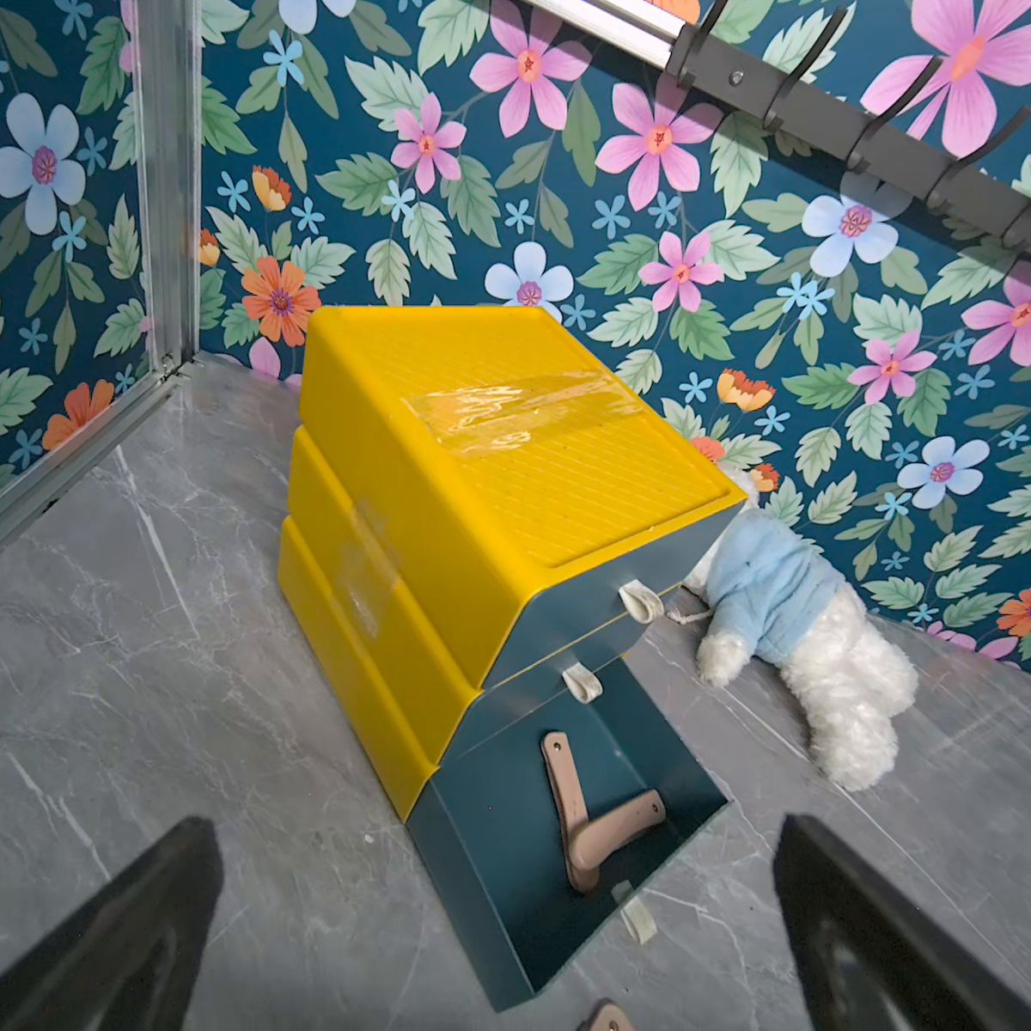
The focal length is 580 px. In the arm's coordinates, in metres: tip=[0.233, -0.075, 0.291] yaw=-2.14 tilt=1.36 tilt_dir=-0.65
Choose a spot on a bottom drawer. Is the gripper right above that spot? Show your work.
Bottom drawer: pixel (481, 821)
Going straight down, the gripper lands: below the image
Gap right in the image ≈ 0.085 m
Gap up in the image ≈ 0.134 m
Image right, in the arm's axes = (cos(yaw), sin(yaw)) = (cos(-2.14), sin(-2.14)) = (-0.539, -0.842)
Image up, in the arm's axes = (-sin(yaw), cos(yaw)) = (0.842, -0.539)
Move = gap right * image right + gap up * image up = 0.085 * (-0.539, -0.842) + 0.134 * (0.842, -0.539) = (0.067, -0.144) m
New position = tip + move = (0.233, -0.075) + (0.067, -0.144) = (0.300, -0.219) m
Distance to move = sqrt(0.067^2 + (-0.144)^2) = 0.159 m
Lined up (within 0.02 m)? 0.159 >= 0.02, so no
